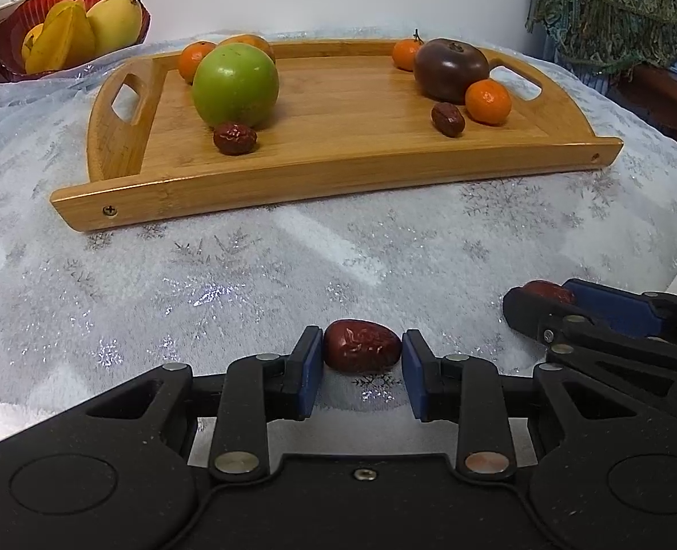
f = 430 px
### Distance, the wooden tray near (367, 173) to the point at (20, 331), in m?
Straight-line distance, the wooden tray near (367, 173) to the point at (20, 331): 0.200 m.

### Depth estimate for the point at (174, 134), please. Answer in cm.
The point at (174, 134) sits 26.9 cm from the camera.

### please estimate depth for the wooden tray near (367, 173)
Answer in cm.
From the viewpoint of this photo, the wooden tray near (367, 173) is 22.8 cm away.

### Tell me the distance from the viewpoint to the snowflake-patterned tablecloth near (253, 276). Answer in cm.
Seen from the camera, the snowflake-patterned tablecloth near (253, 276) lies at a depth of 19.4 cm.

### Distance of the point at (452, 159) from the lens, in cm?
The estimated depth of the point at (452, 159) from the camera is 23.6 cm.

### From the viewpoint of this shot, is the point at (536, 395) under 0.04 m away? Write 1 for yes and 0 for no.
0

